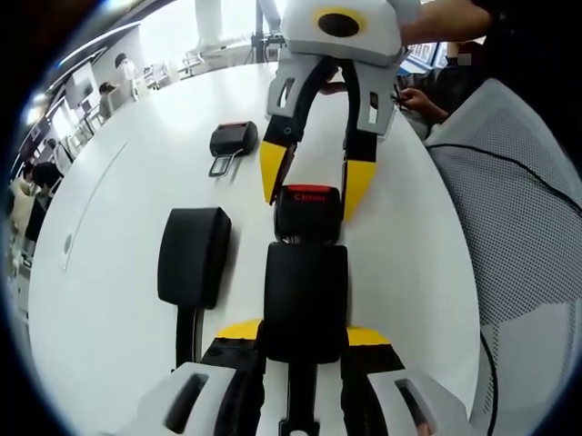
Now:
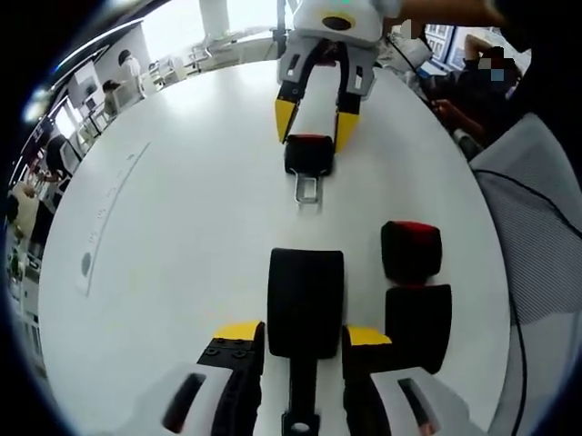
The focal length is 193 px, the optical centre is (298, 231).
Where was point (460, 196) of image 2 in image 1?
[403, 169]
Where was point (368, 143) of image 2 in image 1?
hidden
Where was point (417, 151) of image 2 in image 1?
hidden
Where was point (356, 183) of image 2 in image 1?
hidden
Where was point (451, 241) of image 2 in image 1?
[380, 210]
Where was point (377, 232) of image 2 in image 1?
hidden
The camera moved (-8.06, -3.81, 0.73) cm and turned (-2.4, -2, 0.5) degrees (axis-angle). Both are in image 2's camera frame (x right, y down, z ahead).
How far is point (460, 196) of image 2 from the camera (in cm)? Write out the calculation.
In image 1: (403, 169)
Lens distortion: too large to triangulate
Depth ≈ 18.5 cm
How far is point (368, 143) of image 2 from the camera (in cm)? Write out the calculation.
In image 1: hidden, so can't triangulate
Depth ≈ 21.7 cm
